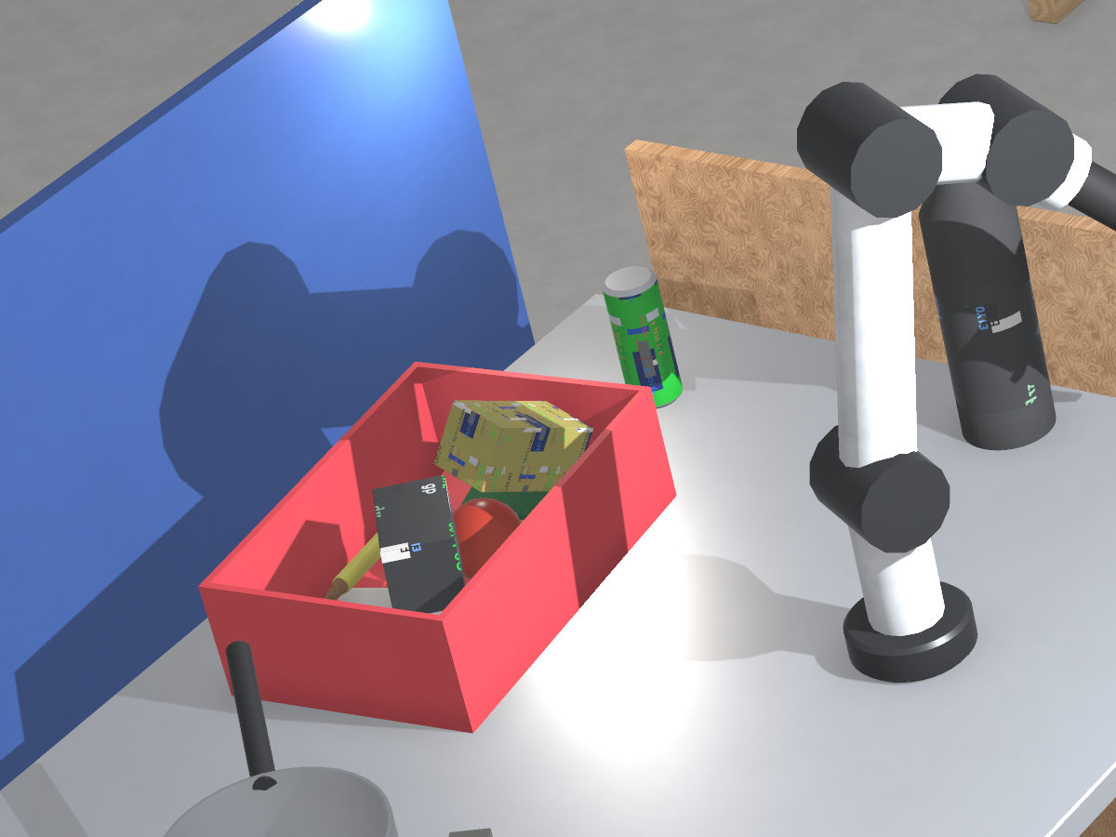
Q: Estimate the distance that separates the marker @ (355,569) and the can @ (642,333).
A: My estimate is 0.41 m.
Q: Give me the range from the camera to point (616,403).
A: I'd say 4.23 m.
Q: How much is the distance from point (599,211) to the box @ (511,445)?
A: roughly 2.68 m
